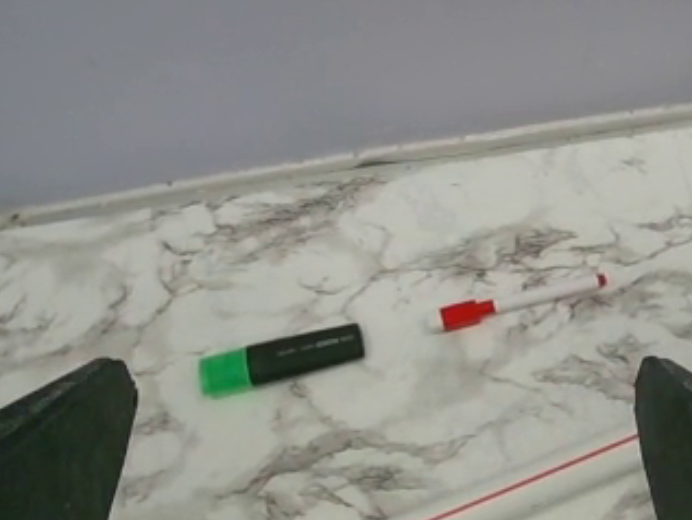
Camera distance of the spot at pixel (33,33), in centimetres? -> Around 52.6 cm
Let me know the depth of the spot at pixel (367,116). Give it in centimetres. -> Around 59.2 cm
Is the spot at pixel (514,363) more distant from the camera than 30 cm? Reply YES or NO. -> YES
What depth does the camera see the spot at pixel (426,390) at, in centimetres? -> Around 52.0 cm
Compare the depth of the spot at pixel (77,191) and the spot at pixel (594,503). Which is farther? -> The spot at pixel (77,191)
